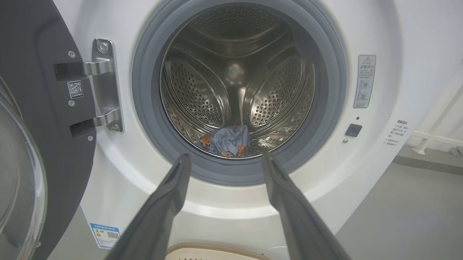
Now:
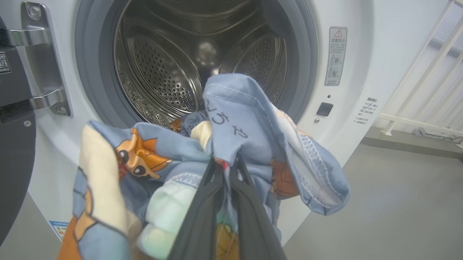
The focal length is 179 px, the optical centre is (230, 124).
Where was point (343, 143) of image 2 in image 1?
[373, 164]
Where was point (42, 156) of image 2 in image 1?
[94, 166]
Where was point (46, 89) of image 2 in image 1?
[105, 109]
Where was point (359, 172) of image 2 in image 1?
[390, 193]
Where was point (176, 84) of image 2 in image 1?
[205, 101]
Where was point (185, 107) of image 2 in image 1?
[212, 123]
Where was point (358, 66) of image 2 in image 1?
[387, 90]
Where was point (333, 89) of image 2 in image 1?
[362, 111]
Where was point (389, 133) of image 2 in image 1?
[422, 151]
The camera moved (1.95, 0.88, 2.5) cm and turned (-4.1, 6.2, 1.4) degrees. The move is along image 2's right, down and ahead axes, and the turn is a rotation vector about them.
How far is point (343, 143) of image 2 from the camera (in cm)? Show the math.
Same point in image 1: (373, 164)
Lens distortion: small
With the camera's turn undone = (373, 164) rotated by (4.1, -6.2, -1.4) degrees = (343, 145)
Parallax in y = 145 - 143 = 2 px, too small to triangulate
Depth by eye ~ 32.0 cm
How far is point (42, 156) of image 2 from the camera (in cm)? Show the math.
Same point in image 1: (94, 166)
Lens distortion: too large to triangulate
Depth by eye ~ 26.2 cm
